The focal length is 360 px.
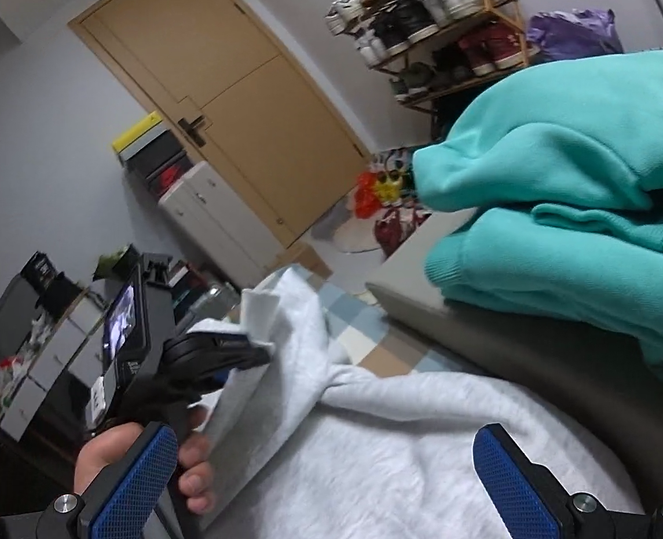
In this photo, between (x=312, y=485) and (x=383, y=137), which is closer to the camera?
(x=312, y=485)

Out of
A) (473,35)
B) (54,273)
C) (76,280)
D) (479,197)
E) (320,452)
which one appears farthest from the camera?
(76,280)

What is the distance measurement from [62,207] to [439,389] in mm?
2088

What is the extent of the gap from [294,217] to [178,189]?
0.888 meters

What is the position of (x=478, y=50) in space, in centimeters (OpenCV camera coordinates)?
(46.6, -72.4, 92.5)

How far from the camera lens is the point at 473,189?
19.1cm

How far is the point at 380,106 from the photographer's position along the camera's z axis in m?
1.935

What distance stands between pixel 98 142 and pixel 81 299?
896 mm

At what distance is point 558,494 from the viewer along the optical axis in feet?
0.198

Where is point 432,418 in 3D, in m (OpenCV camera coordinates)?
(0.065, 0.093, 0.206)

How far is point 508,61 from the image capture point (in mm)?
868

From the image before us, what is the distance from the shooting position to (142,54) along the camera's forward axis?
159.0 centimetres

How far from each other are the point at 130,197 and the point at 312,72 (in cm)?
133.5

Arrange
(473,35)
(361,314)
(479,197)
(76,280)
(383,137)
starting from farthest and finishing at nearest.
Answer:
1. (383,137)
2. (76,280)
3. (473,35)
4. (361,314)
5. (479,197)

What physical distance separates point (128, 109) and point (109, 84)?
219mm

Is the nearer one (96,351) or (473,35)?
(473,35)

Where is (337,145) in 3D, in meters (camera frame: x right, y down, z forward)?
(0.039, -0.805, 2.219)

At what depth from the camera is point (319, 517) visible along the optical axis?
20.3 centimetres

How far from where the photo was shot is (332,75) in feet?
6.595

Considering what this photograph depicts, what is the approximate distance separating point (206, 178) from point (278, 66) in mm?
1053

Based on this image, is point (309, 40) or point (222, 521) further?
point (309, 40)

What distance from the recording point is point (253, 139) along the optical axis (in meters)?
1.984

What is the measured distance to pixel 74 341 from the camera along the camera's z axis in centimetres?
128.7
